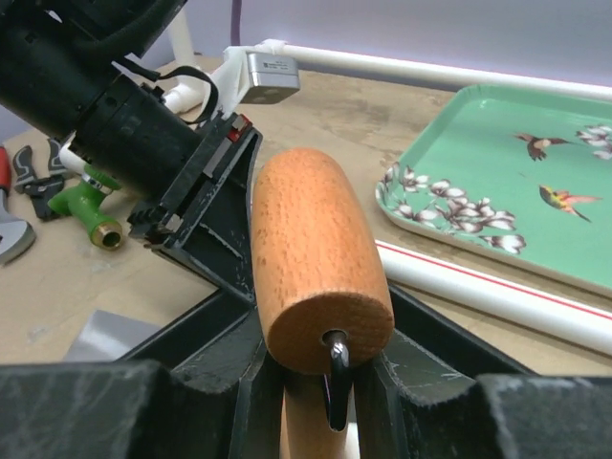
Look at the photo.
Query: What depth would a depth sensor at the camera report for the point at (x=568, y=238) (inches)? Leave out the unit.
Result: 12.9
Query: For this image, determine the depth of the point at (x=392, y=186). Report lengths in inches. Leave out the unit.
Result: 15.6
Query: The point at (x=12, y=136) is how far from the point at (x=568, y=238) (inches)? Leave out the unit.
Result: 28.8
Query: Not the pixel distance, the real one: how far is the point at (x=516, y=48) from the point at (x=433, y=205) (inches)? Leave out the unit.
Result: 11.9
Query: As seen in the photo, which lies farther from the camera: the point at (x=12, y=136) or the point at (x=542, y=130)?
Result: point at (x=12, y=136)
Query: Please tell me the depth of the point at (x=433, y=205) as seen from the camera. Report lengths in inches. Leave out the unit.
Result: 14.8
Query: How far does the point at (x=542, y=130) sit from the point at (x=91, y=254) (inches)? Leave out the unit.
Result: 19.0
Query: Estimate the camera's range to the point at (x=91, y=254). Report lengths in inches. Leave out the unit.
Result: 14.8
